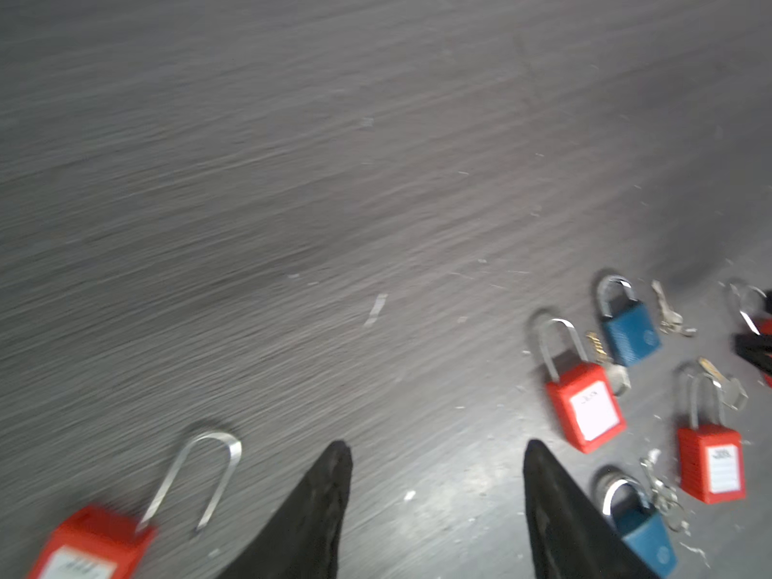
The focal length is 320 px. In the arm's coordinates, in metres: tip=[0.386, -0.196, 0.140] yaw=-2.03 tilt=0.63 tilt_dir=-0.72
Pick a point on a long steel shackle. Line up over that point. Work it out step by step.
Long steel shackle: at (168, 483)
Spot straight below the gripper: (393, 385)
Error right in the picture ≈ -0.129 m
Error up in the picture ≈ -0.046 m
Picture right, in the arm's axes = (cos(yaw), sin(yaw)) = (cos(-2.03), sin(-2.03)) = (-0.443, -0.896)
Picture up, in the arm's axes = (-sin(yaw), cos(yaw)) = (0.896, -0.443)
Move = error right × picture right + error up × picture up = -0.129 × (-0.443, -0.896) + (-0.046) × (0.896, -0.443) = (0.016, 0.136) m
Goal = tip + move = (0.386, -0.196) + (0.016, 0.136) = (0.402, -0.060) m
Length of the move = √(0.016² + 0.136²) = 0.137 m
Lined up to begin with (within 0.02 m)? 0.137 ≥ 0.02, so no
